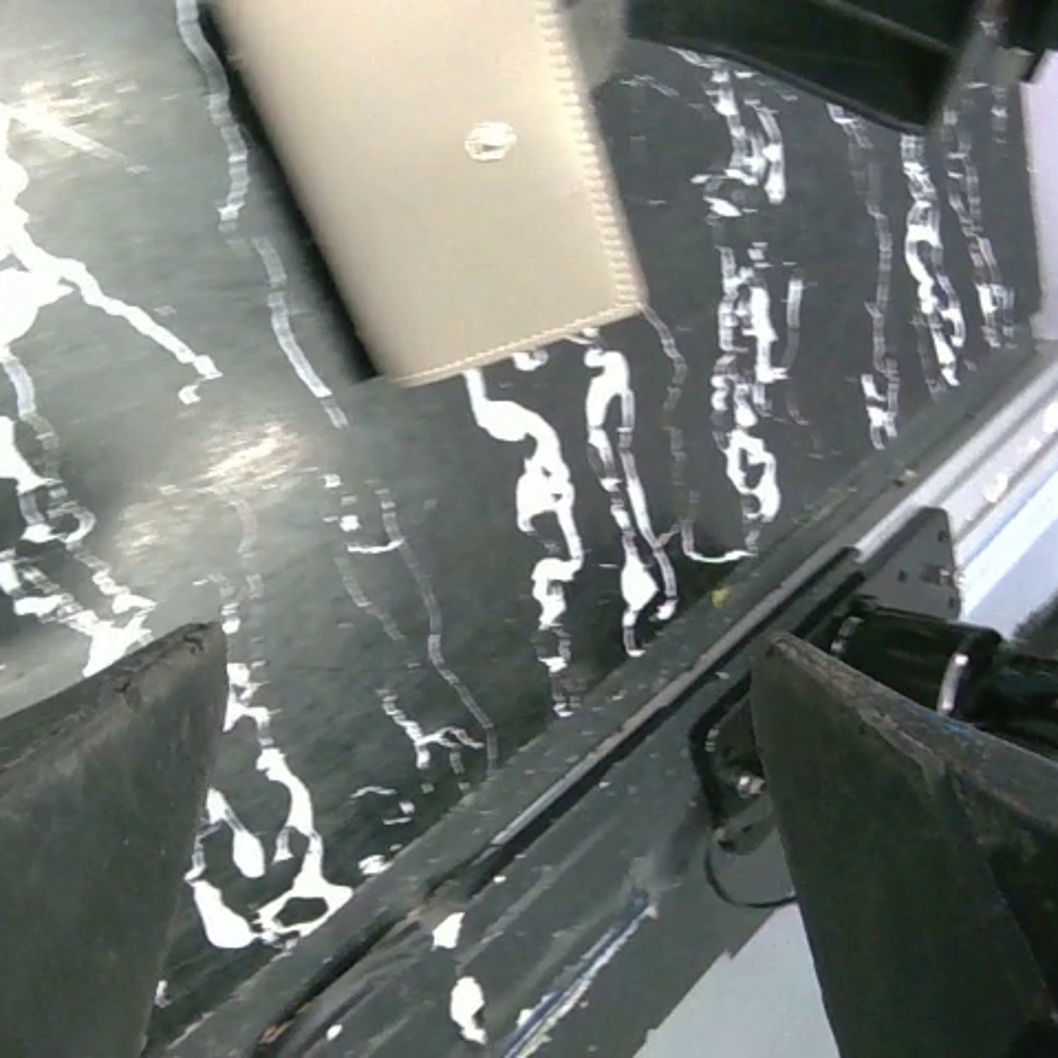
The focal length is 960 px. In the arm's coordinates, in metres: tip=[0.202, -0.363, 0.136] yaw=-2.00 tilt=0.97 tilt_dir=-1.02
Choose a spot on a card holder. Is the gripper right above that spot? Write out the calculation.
Card holder: pixel (417, 93)
Spot straight below the gripper: (189, 560)
Gap right in the image ~ 0.046 m
Gap up in the image ~ 0.114 m
Image right, in the arm's axes = (cos(yaw), sin(yaw)) = (cos(-2.00), sin(-2.00)) = (-0.416, -0.909)
Image up, in the arm's axes = (-sin(yaw), cos(yaw)) = (0.909, -0.416)
Move = gap right * image right + gap up * image up = 0.046 * (-0.416, -0.909) + 0.114 * (0.909, -0.416) = (0.084, -0.089) m
New position = tip + move = (0.202, -0.363) + (0.084, -0.089) = (0.286, -0.452) m
Length of the move = sqrt(0.084**2 + (-0.089)**2) = 0.122 m
Lined up (within 0.02 m)? 0.122 >= 0.02, so no
